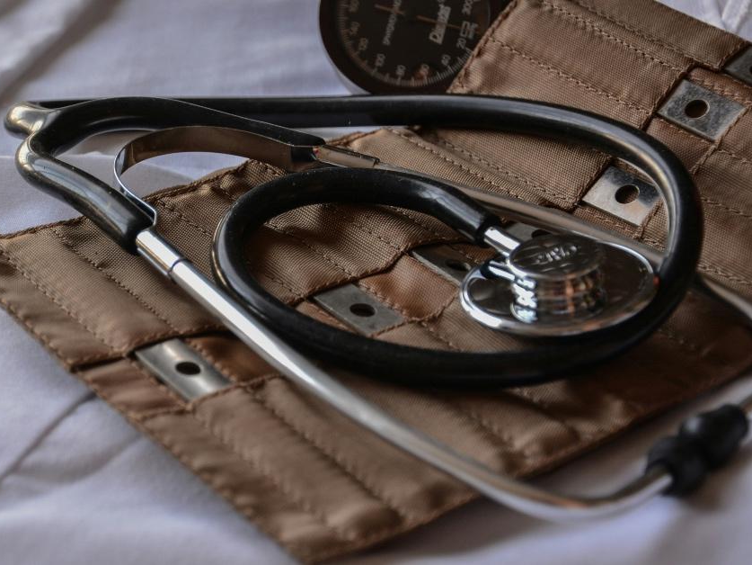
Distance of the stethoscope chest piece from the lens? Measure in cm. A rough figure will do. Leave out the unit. 38
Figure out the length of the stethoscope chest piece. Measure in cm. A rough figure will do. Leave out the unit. 4
